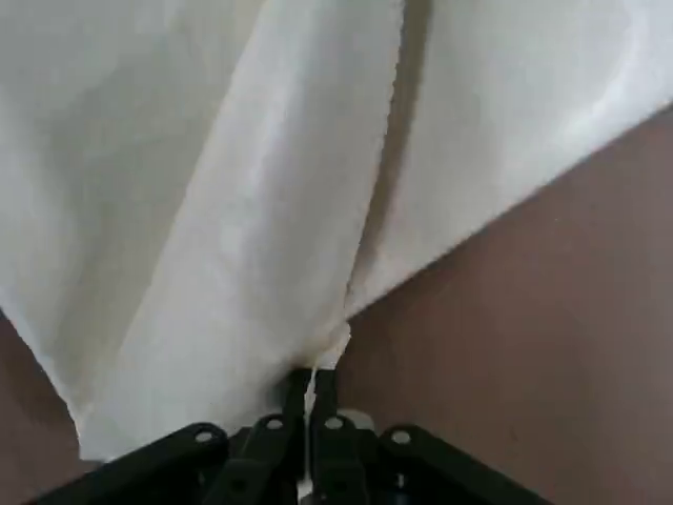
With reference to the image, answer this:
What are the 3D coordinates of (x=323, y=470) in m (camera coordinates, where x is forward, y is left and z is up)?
(0.082, 0.003, -0.043)

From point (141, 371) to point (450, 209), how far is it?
0.442 ft

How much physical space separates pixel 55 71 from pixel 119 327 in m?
0.095

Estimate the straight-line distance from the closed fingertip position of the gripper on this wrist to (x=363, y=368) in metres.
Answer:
0.042

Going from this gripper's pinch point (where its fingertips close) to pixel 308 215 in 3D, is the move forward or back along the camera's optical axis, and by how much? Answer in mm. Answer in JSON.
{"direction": "back", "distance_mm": 23}

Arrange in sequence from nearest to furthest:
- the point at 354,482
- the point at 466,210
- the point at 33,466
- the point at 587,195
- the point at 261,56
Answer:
the point at 354,482 → the point at 261,56 → the point at 466,210 → the point at 587,195 → the point at 33,466

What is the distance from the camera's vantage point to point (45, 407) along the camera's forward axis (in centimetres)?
20.1

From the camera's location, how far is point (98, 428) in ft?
0.550

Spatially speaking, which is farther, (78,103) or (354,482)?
(78,103)

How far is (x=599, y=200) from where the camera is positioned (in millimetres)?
185

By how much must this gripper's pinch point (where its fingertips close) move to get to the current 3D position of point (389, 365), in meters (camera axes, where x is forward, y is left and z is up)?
(0.038, -0.033, 0.000)

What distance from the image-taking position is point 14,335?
0.620ft

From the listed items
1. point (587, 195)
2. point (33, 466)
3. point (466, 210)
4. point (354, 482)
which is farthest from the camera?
point (33, 466)

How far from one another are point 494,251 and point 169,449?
0.493 feet

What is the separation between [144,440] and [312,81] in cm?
15.3

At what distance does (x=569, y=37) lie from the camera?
5.27 inches

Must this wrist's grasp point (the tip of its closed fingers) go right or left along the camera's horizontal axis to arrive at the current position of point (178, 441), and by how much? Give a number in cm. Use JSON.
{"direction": "left", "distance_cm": 3.2}

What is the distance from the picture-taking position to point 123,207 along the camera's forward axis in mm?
152

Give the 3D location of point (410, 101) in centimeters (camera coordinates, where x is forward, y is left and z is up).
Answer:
(14.3, -2.5, 5.5)

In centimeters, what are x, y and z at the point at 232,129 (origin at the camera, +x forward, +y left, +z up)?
(13.6, 3.5, 4.3)

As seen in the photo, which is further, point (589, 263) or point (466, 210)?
point (589, 263)

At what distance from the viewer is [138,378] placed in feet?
0.525

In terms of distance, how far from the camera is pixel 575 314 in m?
0.197

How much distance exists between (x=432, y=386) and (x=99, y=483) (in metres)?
0.149

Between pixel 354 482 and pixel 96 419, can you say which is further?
pixel 96 419

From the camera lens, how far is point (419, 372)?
19.6 centimetres

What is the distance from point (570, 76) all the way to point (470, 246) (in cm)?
7.5
